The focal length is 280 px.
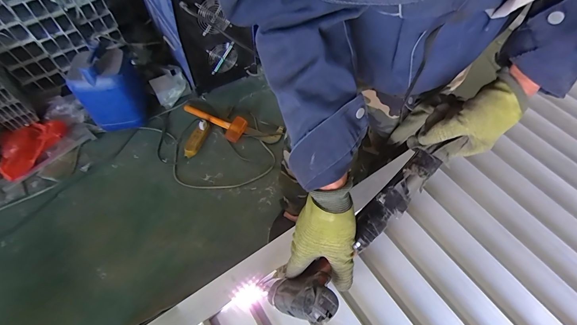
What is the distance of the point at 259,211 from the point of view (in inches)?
43.45

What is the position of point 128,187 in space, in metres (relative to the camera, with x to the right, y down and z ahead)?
(-0.655, 0.103, 1.146)

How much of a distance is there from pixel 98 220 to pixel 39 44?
2.623 ft

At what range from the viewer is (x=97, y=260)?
100.5 centimetres

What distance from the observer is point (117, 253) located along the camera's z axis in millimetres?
1020

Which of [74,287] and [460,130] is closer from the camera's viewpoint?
[460,130]

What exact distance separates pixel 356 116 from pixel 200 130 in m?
1.006

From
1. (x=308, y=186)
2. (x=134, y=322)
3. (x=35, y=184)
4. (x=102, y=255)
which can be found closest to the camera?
(x=308, y=186)

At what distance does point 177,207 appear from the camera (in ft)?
3.655

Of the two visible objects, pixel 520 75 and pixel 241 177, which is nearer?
pixel 520 75

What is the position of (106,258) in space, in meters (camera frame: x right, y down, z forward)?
(-0.655, 0.345, 1.008)

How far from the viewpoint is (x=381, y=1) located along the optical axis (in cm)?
22.7

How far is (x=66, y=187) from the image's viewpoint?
112.4 cm

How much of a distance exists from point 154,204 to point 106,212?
0.180 meters

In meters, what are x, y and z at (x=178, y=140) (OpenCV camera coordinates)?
(-0.477, -0.094, 1.217)

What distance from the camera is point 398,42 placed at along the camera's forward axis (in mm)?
441

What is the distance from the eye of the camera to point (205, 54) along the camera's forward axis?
1.199 meters

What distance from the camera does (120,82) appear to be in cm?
107.8

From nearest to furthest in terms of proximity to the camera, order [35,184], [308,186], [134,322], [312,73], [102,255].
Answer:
1. [312,73]
2. [308,186]
3. [134,322]
4. [102,255]
5. [35,184]

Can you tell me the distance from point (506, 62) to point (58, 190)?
1.440 meters

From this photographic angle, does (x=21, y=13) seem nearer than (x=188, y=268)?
No

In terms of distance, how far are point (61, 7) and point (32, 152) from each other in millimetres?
592

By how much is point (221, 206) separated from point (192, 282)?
28.3 cm
